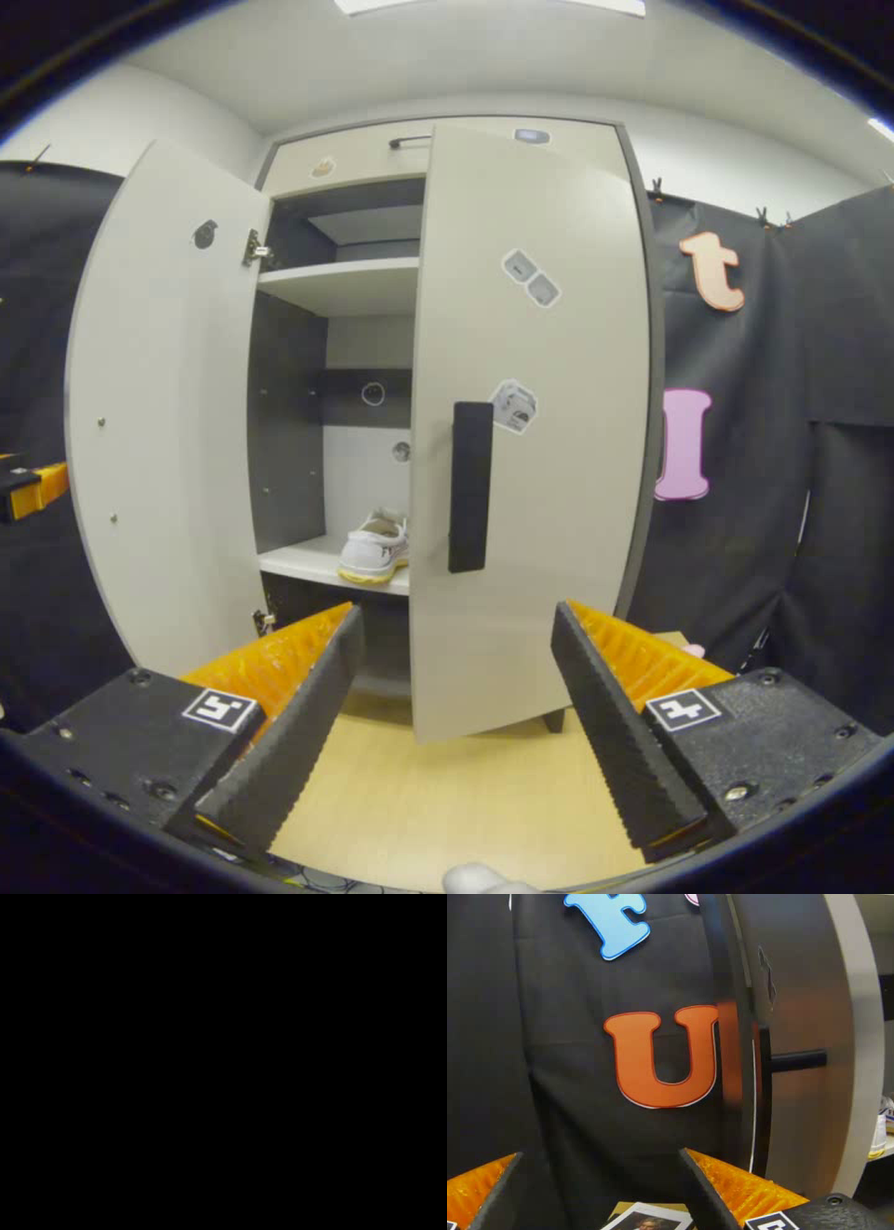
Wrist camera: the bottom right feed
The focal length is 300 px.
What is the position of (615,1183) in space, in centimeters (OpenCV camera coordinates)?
(-16.0, 46.7, 91.5)

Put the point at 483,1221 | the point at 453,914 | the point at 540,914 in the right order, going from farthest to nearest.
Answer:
the point at 540,914 → the point at 453,914 → the point at 483,1221

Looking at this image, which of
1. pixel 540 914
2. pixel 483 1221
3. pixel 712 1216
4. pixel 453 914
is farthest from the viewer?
pixel 540 914

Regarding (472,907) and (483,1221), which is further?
(472,907)

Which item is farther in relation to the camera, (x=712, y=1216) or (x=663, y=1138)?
(x=663, y=1138)

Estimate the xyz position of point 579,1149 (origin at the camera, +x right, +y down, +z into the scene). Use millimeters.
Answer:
(-275, 324, 886)

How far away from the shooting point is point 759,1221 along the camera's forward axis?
8.3 centimetres

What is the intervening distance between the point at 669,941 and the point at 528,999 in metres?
0.464

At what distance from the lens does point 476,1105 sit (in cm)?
61.8

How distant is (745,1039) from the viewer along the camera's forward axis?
334mm

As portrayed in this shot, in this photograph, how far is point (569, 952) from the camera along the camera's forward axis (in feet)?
2.629

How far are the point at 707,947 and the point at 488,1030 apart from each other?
665 mm

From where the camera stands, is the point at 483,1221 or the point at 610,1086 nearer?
the point at 483,1221

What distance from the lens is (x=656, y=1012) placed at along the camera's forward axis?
0.837 metres

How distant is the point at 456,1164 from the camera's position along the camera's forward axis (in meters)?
0.542

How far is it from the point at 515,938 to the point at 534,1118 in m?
0.640

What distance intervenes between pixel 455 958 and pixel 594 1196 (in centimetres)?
94.8

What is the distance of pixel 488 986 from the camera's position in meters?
0.657

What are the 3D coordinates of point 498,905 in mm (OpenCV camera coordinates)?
(-497, -526, 660)

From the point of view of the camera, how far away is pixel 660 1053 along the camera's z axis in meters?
0.851

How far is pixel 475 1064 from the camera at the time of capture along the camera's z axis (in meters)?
0.622

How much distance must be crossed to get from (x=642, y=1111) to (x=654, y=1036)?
0.832 ft

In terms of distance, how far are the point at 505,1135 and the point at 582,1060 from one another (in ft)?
1.089
